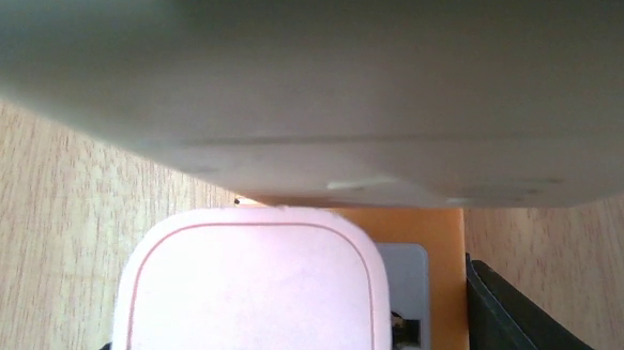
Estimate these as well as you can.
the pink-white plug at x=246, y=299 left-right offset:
Left: 1 centimeter
